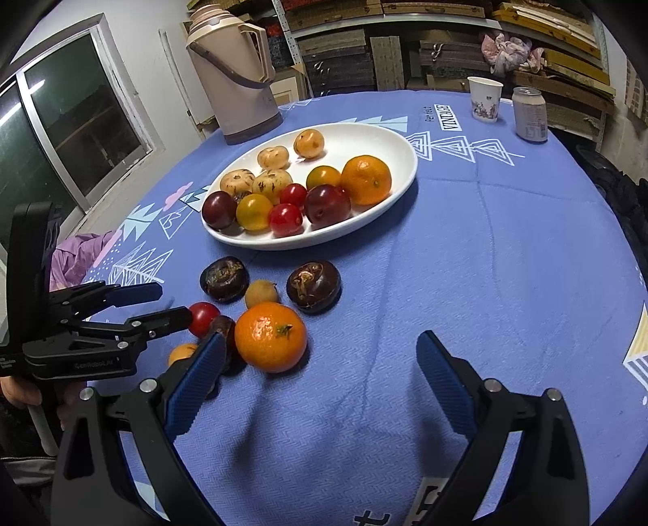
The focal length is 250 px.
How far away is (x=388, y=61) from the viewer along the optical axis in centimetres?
96.4

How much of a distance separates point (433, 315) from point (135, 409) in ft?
0.565

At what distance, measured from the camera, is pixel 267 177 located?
245mm

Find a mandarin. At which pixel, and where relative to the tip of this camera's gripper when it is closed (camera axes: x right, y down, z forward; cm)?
(270, 336), offset (-3.0, 0.4, 0.9)

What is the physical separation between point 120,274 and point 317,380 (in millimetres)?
355

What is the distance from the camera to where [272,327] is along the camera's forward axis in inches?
5.54

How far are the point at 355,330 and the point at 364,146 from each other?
257 millimetres

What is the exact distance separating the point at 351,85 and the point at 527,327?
149.3 centimetres

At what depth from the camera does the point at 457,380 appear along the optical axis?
0.236 ft

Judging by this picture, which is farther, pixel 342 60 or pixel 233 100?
pixel 342 60

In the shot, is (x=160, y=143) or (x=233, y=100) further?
(x=160, y=143)

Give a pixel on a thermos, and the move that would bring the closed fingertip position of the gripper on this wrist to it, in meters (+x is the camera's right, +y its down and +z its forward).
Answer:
[235, 81], offset (-0.179, -0.426, 0.263)

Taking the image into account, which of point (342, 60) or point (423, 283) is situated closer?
point (423, 283)

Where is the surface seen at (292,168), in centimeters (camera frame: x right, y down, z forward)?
(-3.9, -13.7, 32.6)

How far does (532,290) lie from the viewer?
140 millimetres

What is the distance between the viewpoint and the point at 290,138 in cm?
35.2

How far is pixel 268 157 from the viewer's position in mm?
309

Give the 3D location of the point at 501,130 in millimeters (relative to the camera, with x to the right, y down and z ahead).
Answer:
(324, -244, 306)

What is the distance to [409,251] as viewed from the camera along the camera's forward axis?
197mm
